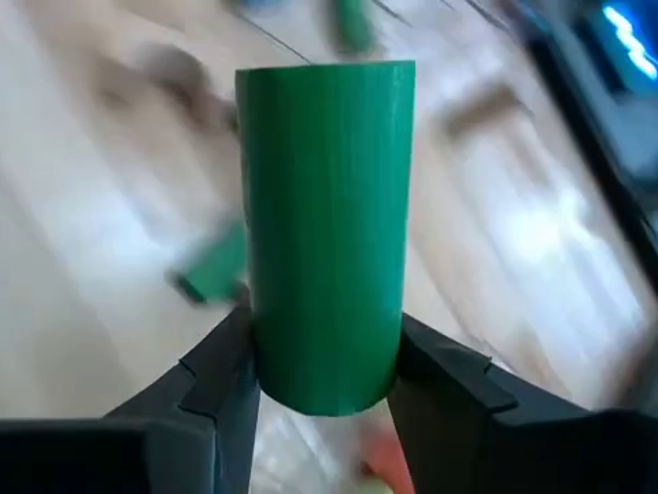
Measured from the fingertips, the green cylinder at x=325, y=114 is 0.057 m away.
